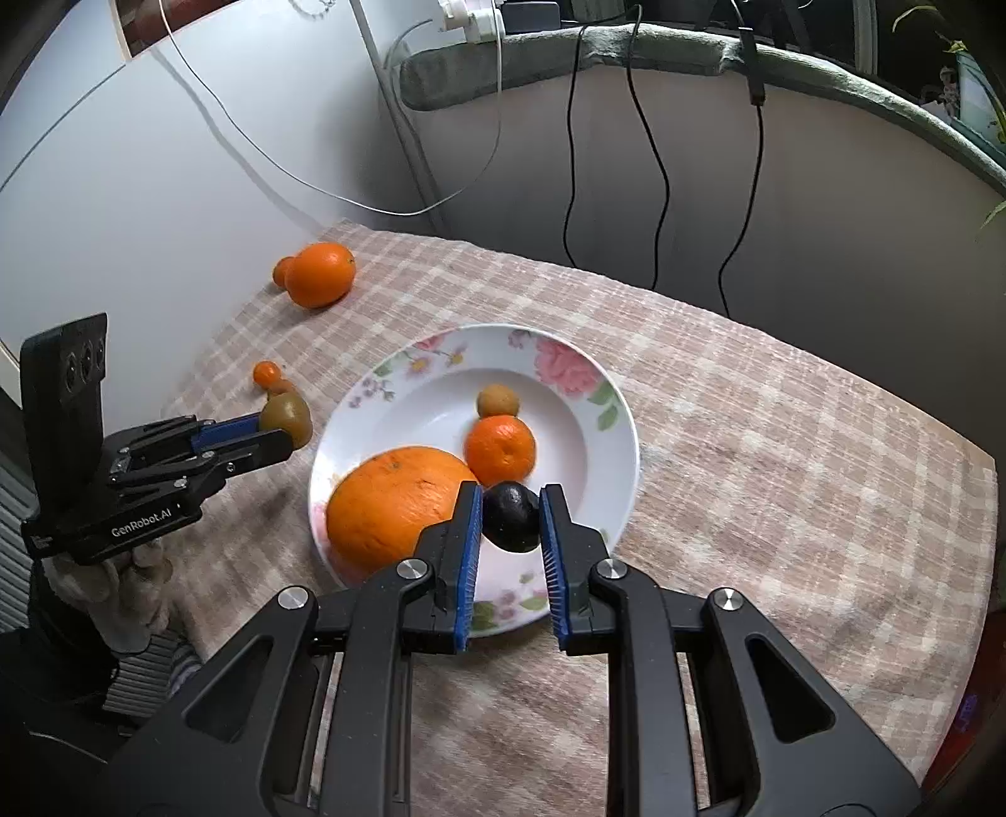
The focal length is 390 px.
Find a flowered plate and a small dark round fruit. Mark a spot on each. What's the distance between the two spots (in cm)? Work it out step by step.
Flowered plate: at (417, 398), depth: about 24.0 cm
Small dark round fruit: at (508, 506), depth: about 11.6 cm
Offset in the image plane: about 6.6 cm
Depth offset = 24.0 - 11.6 = 12.4 cm
Total distance = sqrt(offset in the image plane^2 + depth offset^2) = sqrt(6.6^2 + 12.4^2) = 14.0 cm
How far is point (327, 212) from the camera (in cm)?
46.5
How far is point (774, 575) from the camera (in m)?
0.15
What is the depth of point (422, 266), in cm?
35.2
